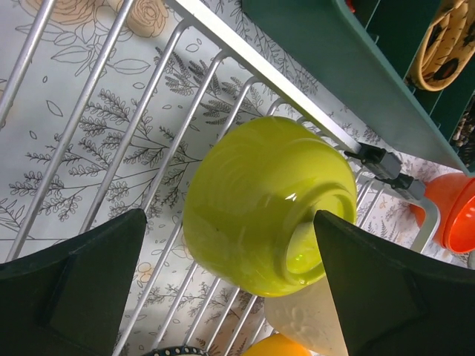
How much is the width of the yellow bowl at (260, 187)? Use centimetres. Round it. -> 7 cm
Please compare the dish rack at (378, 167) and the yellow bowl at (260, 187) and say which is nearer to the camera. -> the yellow bowl
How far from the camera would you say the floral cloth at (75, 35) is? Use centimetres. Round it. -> 15 cm
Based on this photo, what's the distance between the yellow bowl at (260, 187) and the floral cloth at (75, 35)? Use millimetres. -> 122 mm
